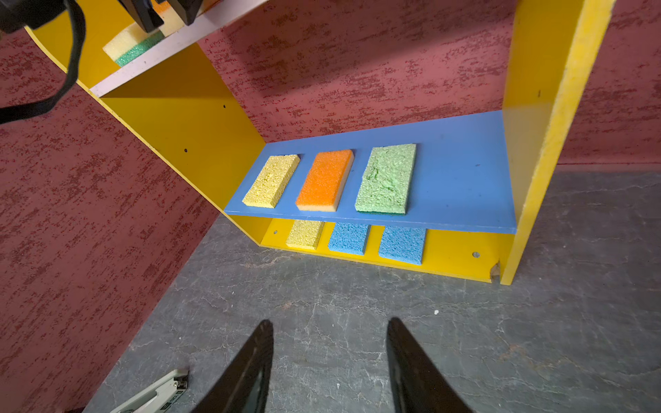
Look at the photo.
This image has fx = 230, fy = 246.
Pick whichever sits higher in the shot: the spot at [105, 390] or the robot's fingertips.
the robot's fingertips

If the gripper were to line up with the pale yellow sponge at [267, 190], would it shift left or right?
left

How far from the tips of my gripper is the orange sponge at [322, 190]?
29.0 cm

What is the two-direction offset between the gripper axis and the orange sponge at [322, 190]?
left: 0.8 cm, down: 6.4 cm

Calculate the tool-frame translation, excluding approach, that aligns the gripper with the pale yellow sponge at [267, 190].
left: 11.5 cm, down: 9.1 cm

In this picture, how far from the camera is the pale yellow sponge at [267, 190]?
44.4 cm

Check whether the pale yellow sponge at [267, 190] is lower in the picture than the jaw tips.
no

